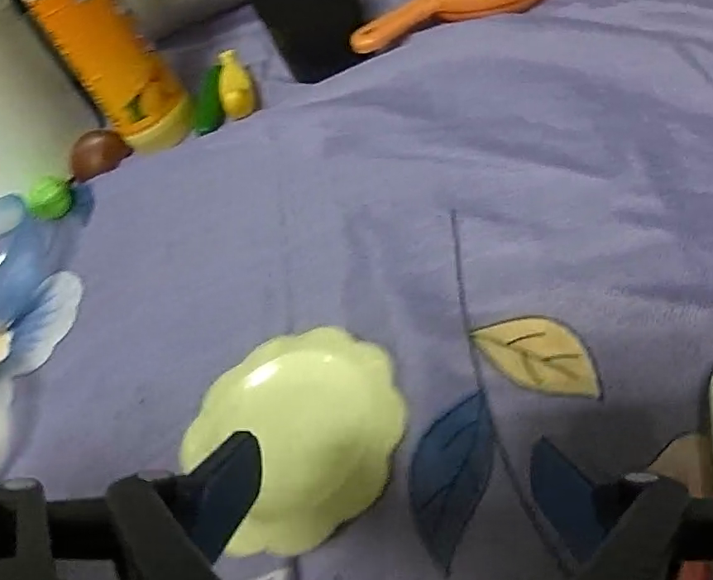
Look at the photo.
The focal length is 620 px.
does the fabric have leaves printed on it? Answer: yes, it does
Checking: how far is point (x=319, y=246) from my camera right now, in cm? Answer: Roughly 29.2 centimetres.
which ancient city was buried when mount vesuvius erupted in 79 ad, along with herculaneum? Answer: pompeii was buried in that eruption.
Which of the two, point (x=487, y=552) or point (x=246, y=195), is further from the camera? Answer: Point (x=246, y=195).
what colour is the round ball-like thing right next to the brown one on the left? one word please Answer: green
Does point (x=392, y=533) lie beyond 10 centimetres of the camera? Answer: Yes.
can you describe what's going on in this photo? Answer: a robot's gripper is held over a purple cloth printed with leaves and flowers, with a scalloped plate lying near the jaws. along the top and left edges there are several colourful items, including an orange cylinder, small yellow and green pieces and an orange handle.
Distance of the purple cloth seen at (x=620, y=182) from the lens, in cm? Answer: Roughly 24.5 centimetres.
